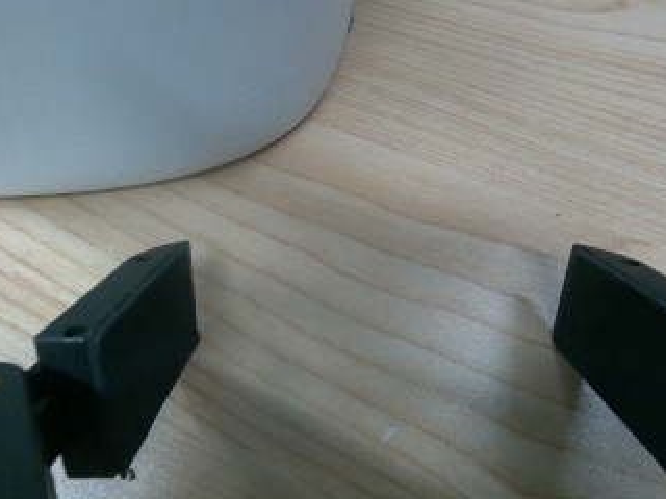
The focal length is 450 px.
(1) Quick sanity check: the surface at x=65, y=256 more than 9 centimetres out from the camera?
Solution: Yes
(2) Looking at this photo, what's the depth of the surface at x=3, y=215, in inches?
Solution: About 5.2 inches
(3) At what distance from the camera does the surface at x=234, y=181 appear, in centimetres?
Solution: About 14.0 centimetres
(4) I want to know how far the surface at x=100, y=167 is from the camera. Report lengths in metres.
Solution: About 0.123 metres
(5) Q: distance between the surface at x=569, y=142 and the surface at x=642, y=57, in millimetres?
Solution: About 54 millimetres
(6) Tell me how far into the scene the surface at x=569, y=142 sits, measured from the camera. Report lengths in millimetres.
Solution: About 145 millimetres
